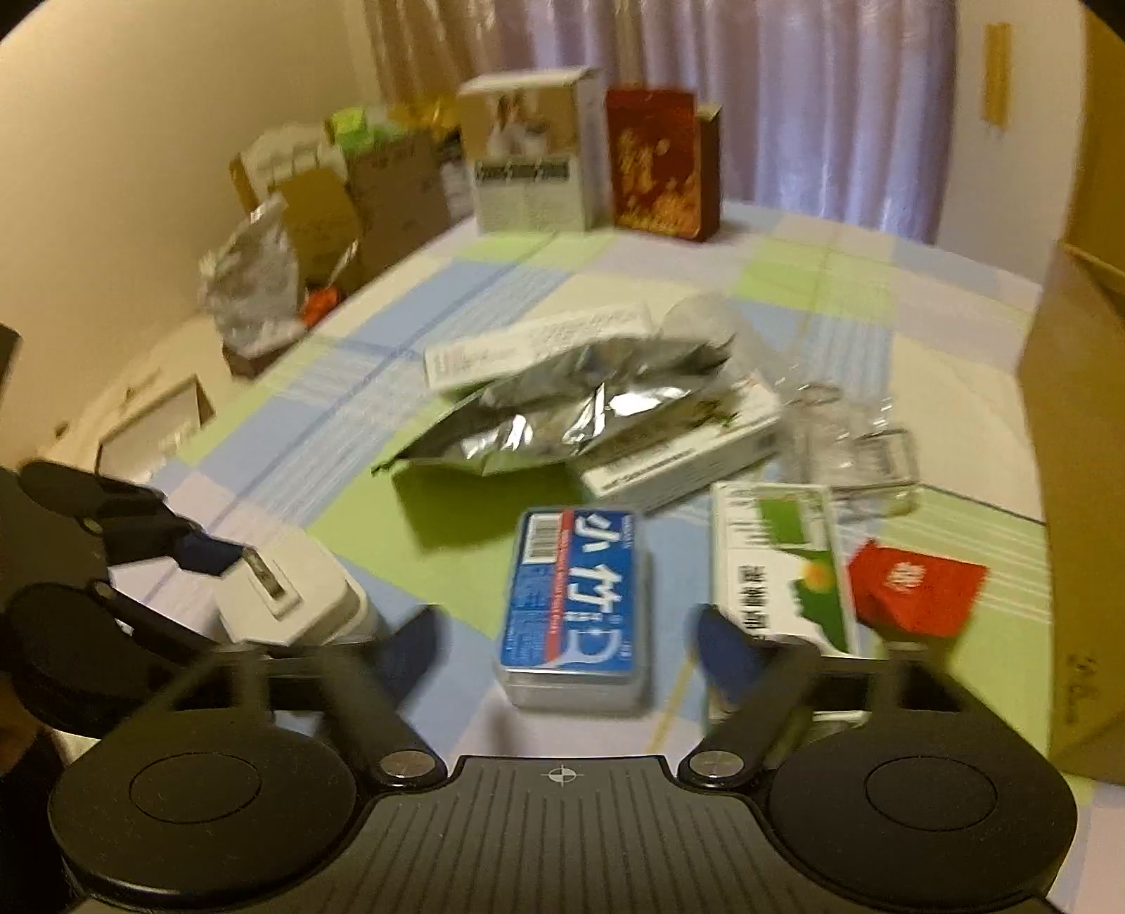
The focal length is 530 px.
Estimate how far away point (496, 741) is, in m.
0.187
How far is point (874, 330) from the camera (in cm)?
36.0
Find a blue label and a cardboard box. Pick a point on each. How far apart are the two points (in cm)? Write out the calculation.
Blue label: at (571, 597), depth: about 19.4 cm
Cardboard box: at (533, 128), depth: about 44.7 cm
Difference across the image: about 40.8 cm
Depth difference = 44.7 - 19.4 = 25.3 cm
Straight-line distance = sqrt(difference across the image^2 + depth difference^2) = sqrt(40.8^2 + 25.3^2) = 48.0 cm
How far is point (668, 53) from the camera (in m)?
1.029
